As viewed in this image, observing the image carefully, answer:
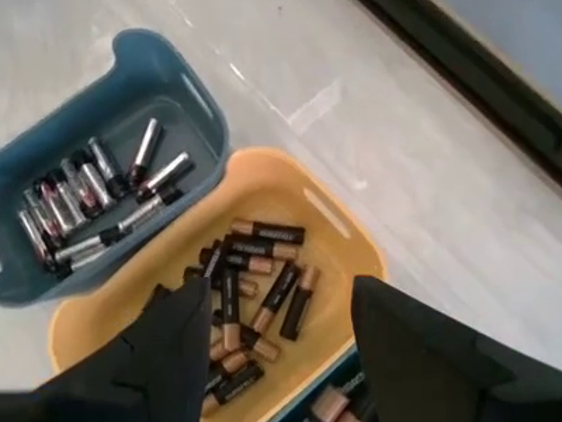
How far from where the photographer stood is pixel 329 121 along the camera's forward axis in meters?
0.293

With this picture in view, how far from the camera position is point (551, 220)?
0.885ft

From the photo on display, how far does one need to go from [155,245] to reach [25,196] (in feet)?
0.358

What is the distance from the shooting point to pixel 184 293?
0.092m

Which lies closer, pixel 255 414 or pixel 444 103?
pixel 255 414

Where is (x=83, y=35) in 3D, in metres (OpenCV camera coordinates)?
(-0.145, -0.128, 0.323)

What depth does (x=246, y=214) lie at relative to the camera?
27.3cm

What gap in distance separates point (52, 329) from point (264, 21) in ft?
0.775

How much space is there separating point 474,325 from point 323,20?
0.697 feet

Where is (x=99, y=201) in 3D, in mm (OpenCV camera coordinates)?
(-116, -6, 278)

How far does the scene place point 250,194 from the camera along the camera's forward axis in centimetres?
26.8

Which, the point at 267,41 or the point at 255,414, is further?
the point at 267,41

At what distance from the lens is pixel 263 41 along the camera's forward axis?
1.018ft

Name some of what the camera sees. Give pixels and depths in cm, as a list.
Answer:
- orange tray (319,227): 25.9 cm
- slate-blue tray (96,93): 27.2 cm

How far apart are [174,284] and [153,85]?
0.128m

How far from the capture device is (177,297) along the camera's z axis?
90 millimetres

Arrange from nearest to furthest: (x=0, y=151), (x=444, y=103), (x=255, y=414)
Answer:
(x=255, y=414) → (x=0, y=151) → (x=444, y=103)

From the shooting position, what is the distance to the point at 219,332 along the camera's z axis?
0.843 feet
